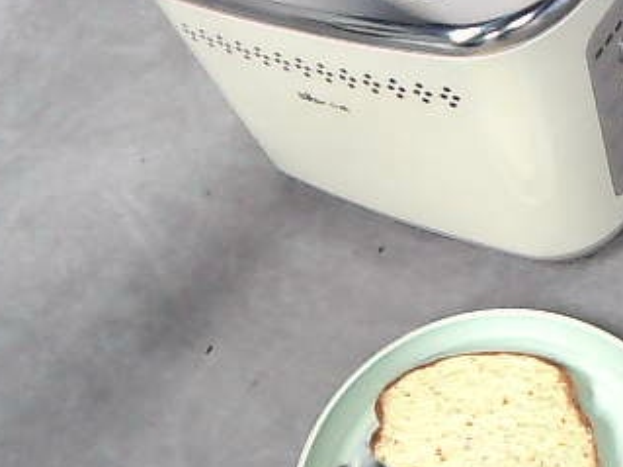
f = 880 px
**From the camera, how far is point 614,327? Tell me briefly.**
Estimated at 17.4 inches.

**Point 256,86 — depth? Tell me briefly.**
Looks like 18.6 inches.

**How much farther from the viewer is point 204,141 than point 254,454? Tell me briefly.**
Approximately 6.3 inches.

